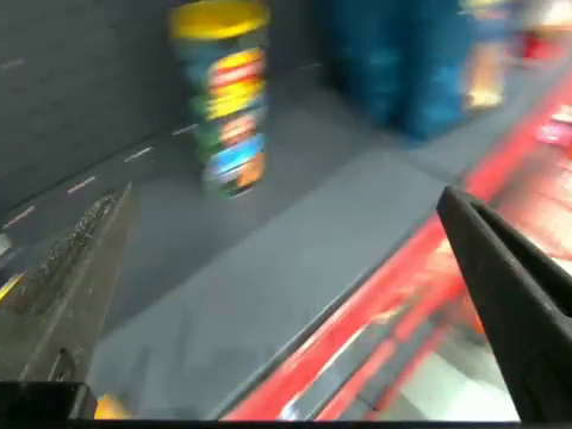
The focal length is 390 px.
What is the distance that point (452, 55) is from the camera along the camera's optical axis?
1.554 feet

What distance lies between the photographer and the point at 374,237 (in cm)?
42.2

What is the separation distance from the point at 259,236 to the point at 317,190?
9.8 cm

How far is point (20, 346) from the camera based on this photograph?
65 mm

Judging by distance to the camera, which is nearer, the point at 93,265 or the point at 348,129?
the point at 93,265

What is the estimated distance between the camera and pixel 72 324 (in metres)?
0.078

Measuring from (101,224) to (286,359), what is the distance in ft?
0.857

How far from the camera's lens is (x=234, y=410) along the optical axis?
0.293 m

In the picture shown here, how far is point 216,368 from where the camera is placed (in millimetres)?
311

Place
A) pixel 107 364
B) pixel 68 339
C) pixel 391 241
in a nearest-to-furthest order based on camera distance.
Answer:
pixel 68 339
pixel 107 364
pixel 391 241

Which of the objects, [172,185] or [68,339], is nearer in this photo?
[68,339]

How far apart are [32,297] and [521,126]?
65.7 centimetres

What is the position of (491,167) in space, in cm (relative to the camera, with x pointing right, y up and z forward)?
(26.3, 6.0, 51.9)

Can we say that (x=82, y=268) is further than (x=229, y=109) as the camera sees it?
No

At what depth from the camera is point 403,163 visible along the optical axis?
0.505 m

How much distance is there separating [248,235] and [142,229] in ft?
0.365

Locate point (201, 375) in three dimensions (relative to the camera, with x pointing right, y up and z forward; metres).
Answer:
(-0.068, -0.131, 0.306)

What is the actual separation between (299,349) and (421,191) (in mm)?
251

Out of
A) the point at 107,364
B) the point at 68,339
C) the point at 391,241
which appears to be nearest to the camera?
the point at 68,339

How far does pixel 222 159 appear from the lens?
42.3 centimetres

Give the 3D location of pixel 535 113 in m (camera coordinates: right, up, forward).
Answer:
(0.374, 0.152, 0.614)

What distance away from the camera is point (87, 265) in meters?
0.086

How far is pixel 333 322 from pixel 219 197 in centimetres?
18.6
